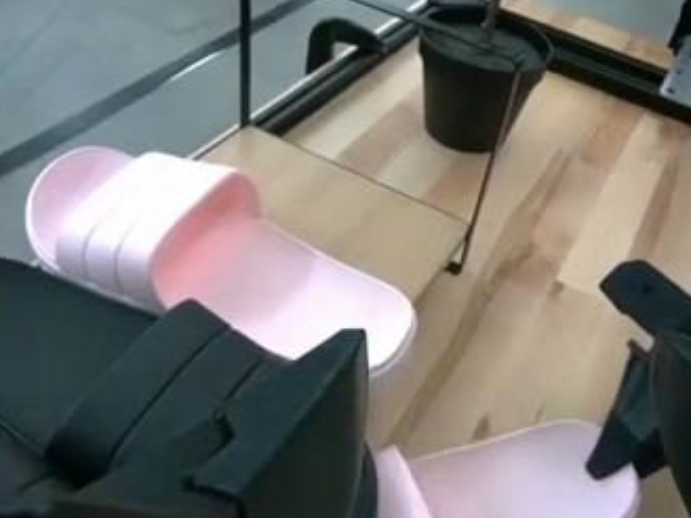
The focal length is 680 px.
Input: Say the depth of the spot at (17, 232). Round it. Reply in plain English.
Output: In camera coordinates, the spot at (17, 232) has a depth of 166 centimetres.
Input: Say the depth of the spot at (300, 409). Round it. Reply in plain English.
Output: In camera coordinates, the spot at (300, 409) has a depth of 8 centimetres.
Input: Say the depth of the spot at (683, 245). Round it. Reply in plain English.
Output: In camera coordinates, the spot at (683, 245) has a depth of 56 centimetres.
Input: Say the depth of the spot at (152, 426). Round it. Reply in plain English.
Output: In camera coordinates, the spot at (152, 426) has a depth of 28 centimetres.
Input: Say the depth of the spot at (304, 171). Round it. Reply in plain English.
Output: In camera coordinates, the spot at (304, 171) has a depth of 48 centimetres.
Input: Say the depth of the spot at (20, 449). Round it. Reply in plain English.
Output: In camera coordinates, the spot at (20, 449) has a depth of 27 centimetres.
